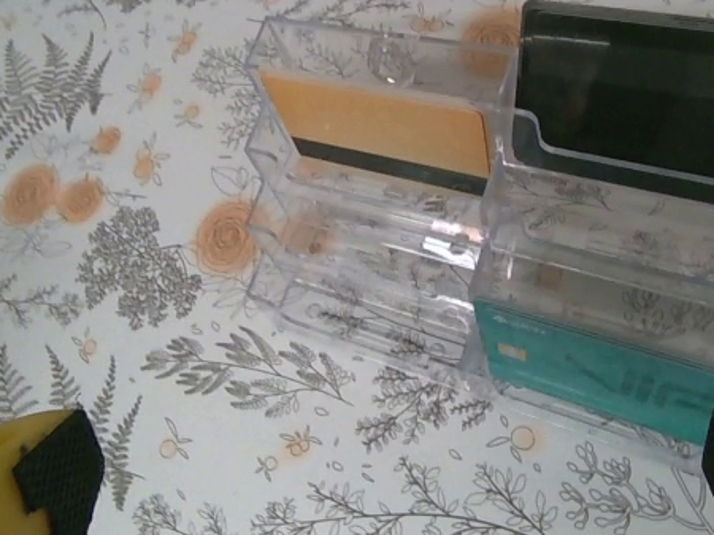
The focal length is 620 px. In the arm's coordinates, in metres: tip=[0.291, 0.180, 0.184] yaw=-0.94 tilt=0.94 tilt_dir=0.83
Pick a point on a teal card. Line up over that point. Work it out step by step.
Teal card: pixel (598, 367)
Going straight down, the gripper lands at: (523, 482)
Gap right in the image ≈ 0.033 m
Gap up in the image ≈ 0.034 m
Image right, in the arm's axes = (cos(yaw), sin(yaw)) = (cos(-0.94), sin(-0.94)) = (0.590, -0.808)
Image up, in the arm's axes = (-sin(yaw), cos(yaw)) = (0.808, 0.590)
Move = gap right × image right + gap up × image up = 0.033 × (0.590, -0.808) + 0.034 × (0.808, 0.590) = (0.047, -0.007) m
New position = tip + move = (0.291, 0.180) + (0.047, -0.007) = (0.338, 0.173) m
Length of the move = √(0.047² + (-0.007)²) = 0.048 m
Lined up before the move (within 0.02 m)? 0.048 ≥ 0.02, so no
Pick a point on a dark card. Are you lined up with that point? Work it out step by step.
Dark card: pixel (679, 97)
Going straight down, the gripper lands at: (523, 482)
Gap right in the image ≈ 0.067 m
Gap up in the image ≈ 0.096 m
Image right, in the arm's axes = (cos(yaw), sin(yaw)) = (cos(-0.94), sin(-0.94)) = (0.590, -0.808)
Image up, in the arm's axes = (-sin(yaw), cos(yaw)) = (0.808, 0.590)
Move = gap right × image right + gap up × image up = 0.067 × (0.590, -0.808) + 0.096 × (0.808, 0.590) = (0.117, 0.003) m
New position = tip + move = (0.291, 0.180) + (0.117, 0.003) = (0.408, 0.183) m
Length of the move = √(0.117² + 0.003²) = 0.117 m
Lined up (within 0.02 m)? 0.117 ≥ 0.02, so no
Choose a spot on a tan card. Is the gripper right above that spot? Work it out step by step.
Tan card: pixel (384, 129)
Going straight down, the gripper lands at: (523, 482)
Gap right in the image ≈ -0.028 m
Gap up in the image ≈ 0.114 m
Image right, in the arm's axes = (cos(yaw), sin(yaw)) = (cos(-0.94), sin(-0.94)) = (0.590, -0.808)
Image up, in the arm's axes = (-sin(yaw), cos(yaw)) = (0.808, 0.590)
Move = gap right × image right + gap up × image up = -0.028 × (0.590, -0.808) + 0.114 × (0.808, 0.590) = (0.076, 0.090) m
New position = tip + move = (0.291, 0.180) + (0.076, 0.090) = (0.367, 0.270) m
Length of the move = √(0.076² + 0.090²) = 0.118 m
Lined up (within 0.02 m)? 0.118 ≥ 0.02, so no
